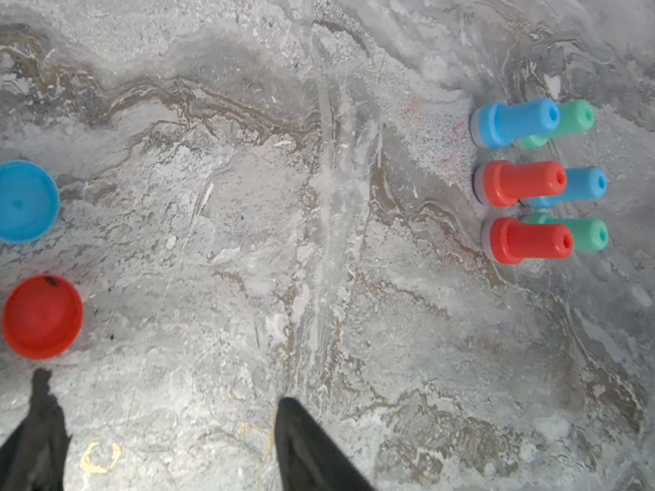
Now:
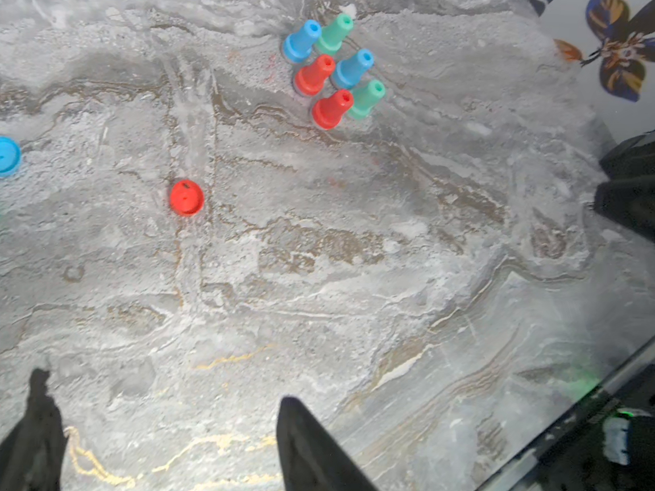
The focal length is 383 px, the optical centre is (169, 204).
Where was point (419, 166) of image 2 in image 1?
[578, 337]
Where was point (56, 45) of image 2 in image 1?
[163, 1]
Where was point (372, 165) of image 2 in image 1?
[532, 327]
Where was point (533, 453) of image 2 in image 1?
out of view
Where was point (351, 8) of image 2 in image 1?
[556, 82]
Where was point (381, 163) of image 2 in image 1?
[541, 326]
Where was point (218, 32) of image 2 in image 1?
[401, 63]
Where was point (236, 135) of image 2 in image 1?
[390, 244]
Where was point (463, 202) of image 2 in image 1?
[609, 397]
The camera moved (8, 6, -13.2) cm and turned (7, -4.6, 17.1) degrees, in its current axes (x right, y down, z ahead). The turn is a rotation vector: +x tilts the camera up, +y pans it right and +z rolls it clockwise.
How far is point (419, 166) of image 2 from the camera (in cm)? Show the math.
Same point in image 1: (578, 337)
Lens distortion: small, but non-square pixels can throw off triangulation
Estimated depth: about 36.4 cm
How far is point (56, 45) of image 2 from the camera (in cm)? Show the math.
Same point in image 1: (163, 1)
Lens distortion: small, but non-square pixels can throw off triangulation
Estimated depth: about 30.4 cm
